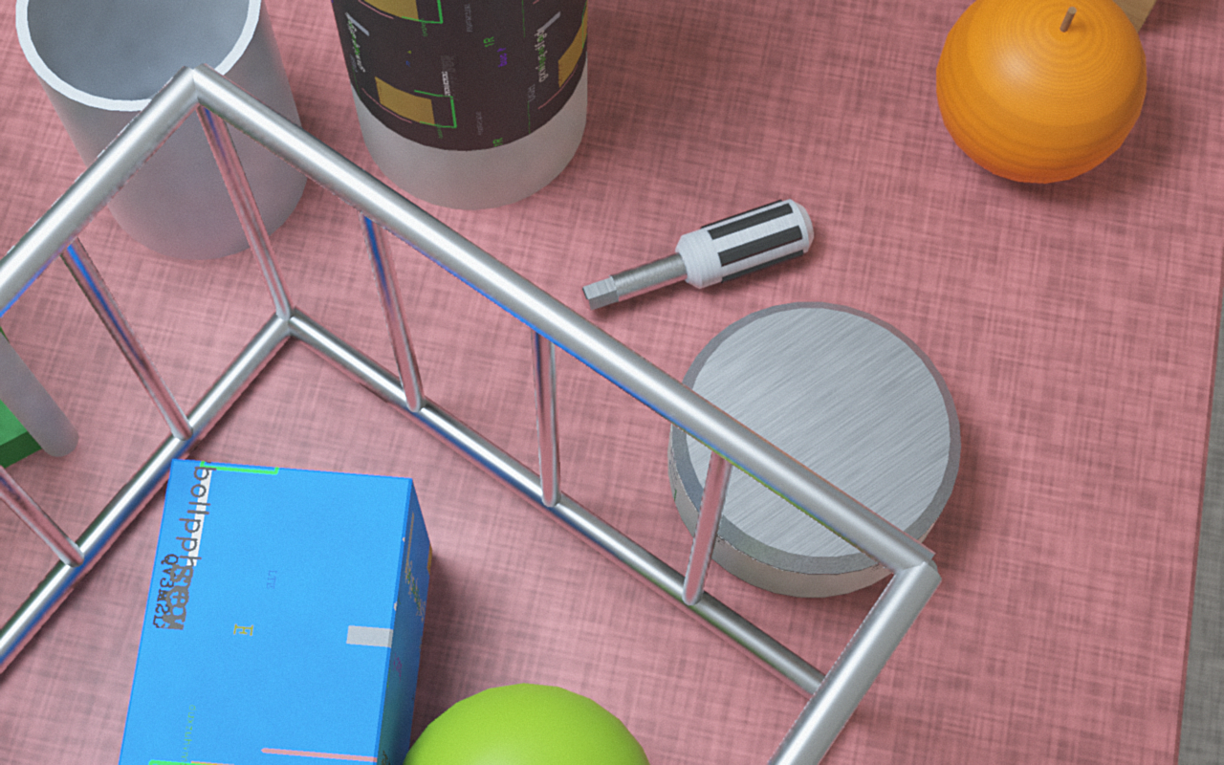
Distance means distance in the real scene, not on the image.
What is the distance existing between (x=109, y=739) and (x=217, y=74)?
207 millimetres

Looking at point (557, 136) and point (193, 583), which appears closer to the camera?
point (193, 583)

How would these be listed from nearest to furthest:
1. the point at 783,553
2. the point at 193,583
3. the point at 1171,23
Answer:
the point at 193,583, the point at 783,553, the point at 1171,23

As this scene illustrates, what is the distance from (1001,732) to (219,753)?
22.6 cm

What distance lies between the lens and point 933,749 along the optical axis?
522 millimetres

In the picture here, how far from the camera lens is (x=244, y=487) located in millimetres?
473

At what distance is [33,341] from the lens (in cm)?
56.4

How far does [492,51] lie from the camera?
1.627ft

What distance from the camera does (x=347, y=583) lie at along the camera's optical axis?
1.522 ft

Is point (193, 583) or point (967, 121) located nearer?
point (193, 583)

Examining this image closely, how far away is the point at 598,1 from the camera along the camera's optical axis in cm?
61.3

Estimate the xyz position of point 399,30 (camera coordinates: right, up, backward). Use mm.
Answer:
(-58, 96, -487)

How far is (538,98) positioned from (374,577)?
15.7 centimetres

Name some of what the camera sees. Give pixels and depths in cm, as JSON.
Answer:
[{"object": "can", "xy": [830, 422], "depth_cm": 52.1}]

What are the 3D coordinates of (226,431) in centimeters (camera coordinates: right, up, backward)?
(-12.0, -1.5, -55.4)

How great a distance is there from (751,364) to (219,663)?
17.6 cm

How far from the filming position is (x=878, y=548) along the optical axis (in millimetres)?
385

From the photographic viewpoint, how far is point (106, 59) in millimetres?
559
